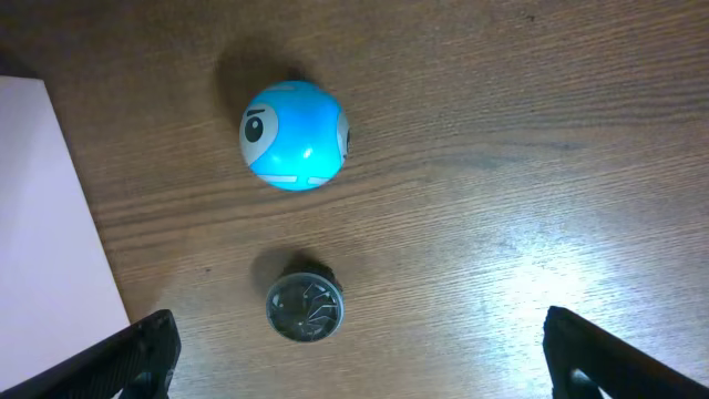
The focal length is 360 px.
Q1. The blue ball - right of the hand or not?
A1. No.

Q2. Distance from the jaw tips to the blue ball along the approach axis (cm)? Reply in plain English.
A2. Moving straight along its axis, the tool tip reaches the level of the blue ball after 10.2 cm.

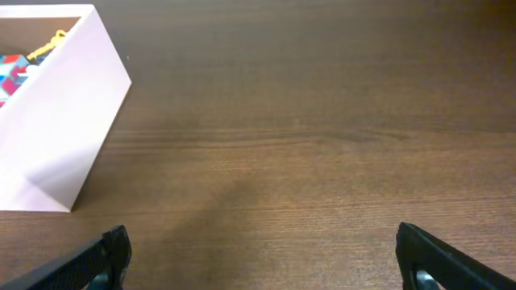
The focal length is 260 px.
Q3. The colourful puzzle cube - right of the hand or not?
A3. No.

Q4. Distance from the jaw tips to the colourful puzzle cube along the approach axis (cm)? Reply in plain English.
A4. Moving straight along its axis, the tool tip reaches the level of the colourful puzzle cube after 22.7 cm.

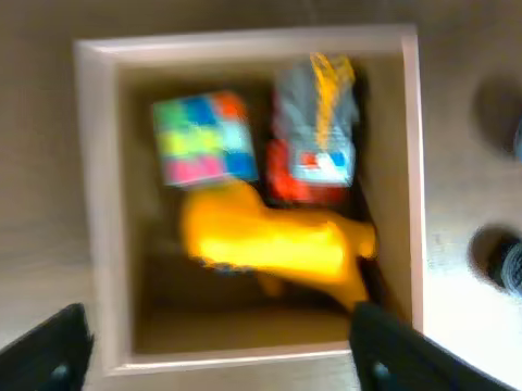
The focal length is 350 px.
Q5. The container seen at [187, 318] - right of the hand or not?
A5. No.

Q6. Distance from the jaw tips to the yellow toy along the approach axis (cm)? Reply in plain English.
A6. Moving straight along its axis, the tool tip reaches the level of the yellow toy after 12.9 cm.

